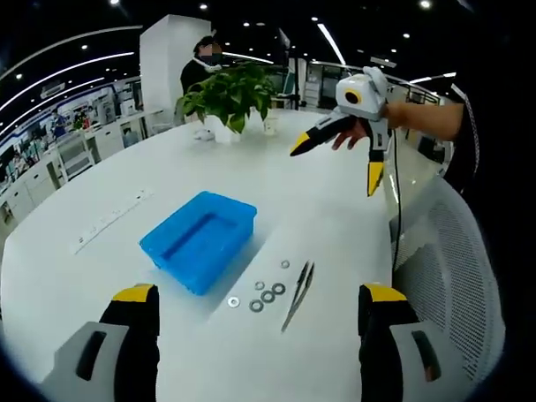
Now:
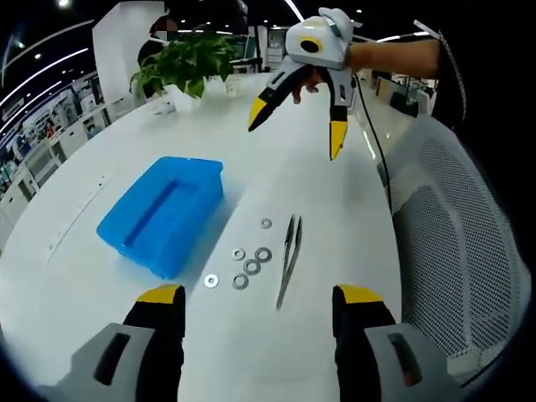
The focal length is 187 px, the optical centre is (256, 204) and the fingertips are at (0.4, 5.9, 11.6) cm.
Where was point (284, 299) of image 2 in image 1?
[288, 325]
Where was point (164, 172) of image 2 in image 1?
[204, 205]
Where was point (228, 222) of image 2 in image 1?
[254, 257]
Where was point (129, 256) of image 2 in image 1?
[165, 269]
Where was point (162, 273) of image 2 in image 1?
[194, 289]
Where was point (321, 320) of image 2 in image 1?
[315, 346]
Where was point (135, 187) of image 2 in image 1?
[178, 213]
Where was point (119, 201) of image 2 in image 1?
[163, 223]
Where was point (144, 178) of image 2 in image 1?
[186, 207]
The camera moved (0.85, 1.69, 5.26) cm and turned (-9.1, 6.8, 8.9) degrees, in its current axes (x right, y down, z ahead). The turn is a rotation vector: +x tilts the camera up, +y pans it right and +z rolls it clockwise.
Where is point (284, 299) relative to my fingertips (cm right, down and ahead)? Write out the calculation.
Match in image 1: (288, 325)
Lens distortion: too large to triangulate
Depth by eye ≈ 17.2 cm
Right of the camera ≈ 2.8 cm
Down from the camera ≈ 9.6 cm
Offset = (right, down, depth) - fingertips = (2.8, 9.6, 17.2) - (0.4, 5.9, 11.6) = (2.4, 3.7, 5.6) cm
Between the fingers? no
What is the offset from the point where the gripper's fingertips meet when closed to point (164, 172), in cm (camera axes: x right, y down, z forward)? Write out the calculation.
Match in image 1: (204, 205)
Lens distortion: too large to triangulate
Depth by eye ≈ 27.9 cm
Right of the camera ≈ -15.2 cm
Down from the camera ≈ -5.3 cm
Offset = (right, down, depth) - fingertips = (-15.2, -5.3, 27.9) - (0.4, 5.9, 11.6) = (-15.6, -11.2, 16.3) cm
Between the fingers? no
